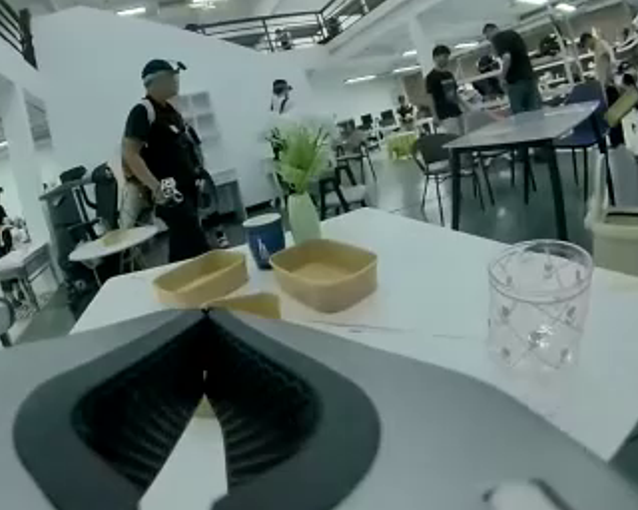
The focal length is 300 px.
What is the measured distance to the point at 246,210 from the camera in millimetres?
3944

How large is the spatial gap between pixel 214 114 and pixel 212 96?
0.840ft

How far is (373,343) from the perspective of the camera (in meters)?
0.367

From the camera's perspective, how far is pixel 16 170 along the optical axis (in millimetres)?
2047

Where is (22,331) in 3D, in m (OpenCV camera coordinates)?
(-2.296, 0.843, 1.778)

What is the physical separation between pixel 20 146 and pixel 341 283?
3.652m

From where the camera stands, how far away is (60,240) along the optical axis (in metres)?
2.183

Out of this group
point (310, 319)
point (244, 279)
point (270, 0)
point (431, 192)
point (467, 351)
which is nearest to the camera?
point (467, 351)

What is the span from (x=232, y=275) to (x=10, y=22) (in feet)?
15.332

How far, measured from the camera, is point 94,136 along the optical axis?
9.275 feet

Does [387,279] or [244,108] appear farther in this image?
[244,108]

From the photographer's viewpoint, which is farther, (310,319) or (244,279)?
(244,279)

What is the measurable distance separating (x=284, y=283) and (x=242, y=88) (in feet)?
12.903

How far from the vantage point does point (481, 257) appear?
48.3 centimetres

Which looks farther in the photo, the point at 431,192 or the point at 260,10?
the point at 260,10

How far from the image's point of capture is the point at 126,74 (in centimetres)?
281.5

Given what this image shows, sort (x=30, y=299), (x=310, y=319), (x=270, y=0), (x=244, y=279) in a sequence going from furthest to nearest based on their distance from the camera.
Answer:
(x=270, y=0) → (x=30, y=299) → (x=244, y=279) → (x=310, y=319)

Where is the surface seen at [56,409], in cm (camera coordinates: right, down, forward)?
(-4.4, 3.3, 4.3)

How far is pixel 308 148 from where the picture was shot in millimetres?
537

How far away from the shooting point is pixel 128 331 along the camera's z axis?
0.279ft

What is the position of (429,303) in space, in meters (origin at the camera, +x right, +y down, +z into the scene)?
(0.142, 0.065, 0.416)

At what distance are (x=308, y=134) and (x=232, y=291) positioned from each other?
1.021 feet

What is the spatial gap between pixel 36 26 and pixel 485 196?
591.3 cm
